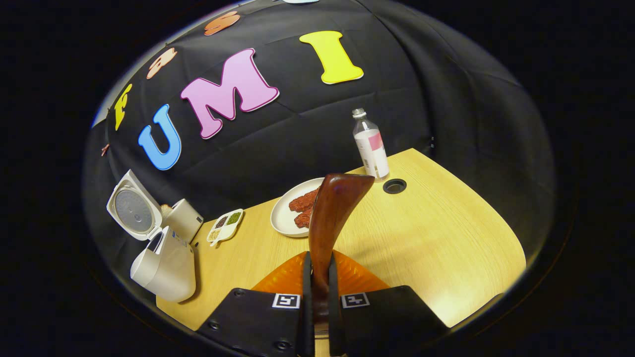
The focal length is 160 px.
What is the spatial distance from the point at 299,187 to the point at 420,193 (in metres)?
0.305

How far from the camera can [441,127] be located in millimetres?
488

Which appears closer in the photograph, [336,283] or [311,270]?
[336,283]

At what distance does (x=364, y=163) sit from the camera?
349 millimetres

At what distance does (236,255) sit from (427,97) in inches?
36.13

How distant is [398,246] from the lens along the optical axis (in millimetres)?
204

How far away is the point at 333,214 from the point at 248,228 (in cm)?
40.3

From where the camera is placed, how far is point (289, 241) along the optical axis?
0.310m

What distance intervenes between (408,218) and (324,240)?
0.686 feet

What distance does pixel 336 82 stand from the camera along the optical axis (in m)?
0.437

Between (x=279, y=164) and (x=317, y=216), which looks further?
(x=279, y=164)

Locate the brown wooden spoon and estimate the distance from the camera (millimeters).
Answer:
(330, 217), 90 millimeters

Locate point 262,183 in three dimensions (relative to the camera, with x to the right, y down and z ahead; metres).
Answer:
(-0.218, 0.005, 0.597)

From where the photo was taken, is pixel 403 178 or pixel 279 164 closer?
pixel 403 178

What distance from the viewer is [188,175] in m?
0.533

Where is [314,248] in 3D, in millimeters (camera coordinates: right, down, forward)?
(-3, 50, 99)

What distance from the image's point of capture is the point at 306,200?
387mm

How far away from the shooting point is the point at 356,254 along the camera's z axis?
0.224 meters
